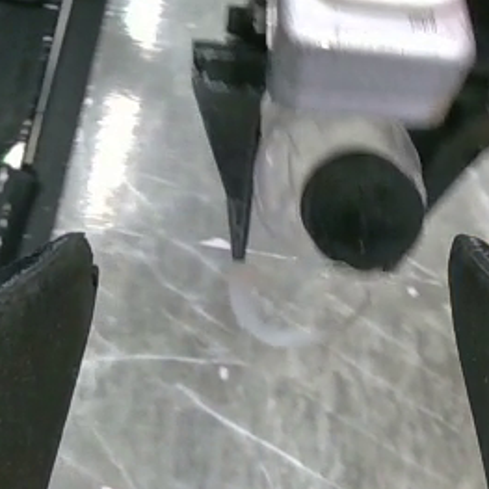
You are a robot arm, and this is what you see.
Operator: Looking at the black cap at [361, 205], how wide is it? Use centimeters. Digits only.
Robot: 3
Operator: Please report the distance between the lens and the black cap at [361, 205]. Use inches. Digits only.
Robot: 7
